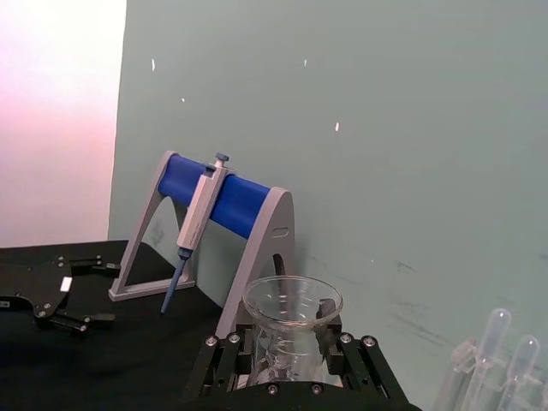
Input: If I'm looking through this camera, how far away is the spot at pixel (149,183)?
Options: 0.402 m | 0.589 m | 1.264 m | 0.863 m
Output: 0.863 m
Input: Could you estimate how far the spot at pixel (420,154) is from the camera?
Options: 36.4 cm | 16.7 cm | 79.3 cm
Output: 36.4 cm
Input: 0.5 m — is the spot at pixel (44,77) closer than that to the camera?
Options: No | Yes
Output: No
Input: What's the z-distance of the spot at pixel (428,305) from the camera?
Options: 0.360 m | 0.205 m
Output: 0.360 m
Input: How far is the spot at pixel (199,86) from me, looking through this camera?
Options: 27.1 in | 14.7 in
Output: 27.1 in
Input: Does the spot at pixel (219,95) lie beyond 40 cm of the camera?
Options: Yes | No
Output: Yes
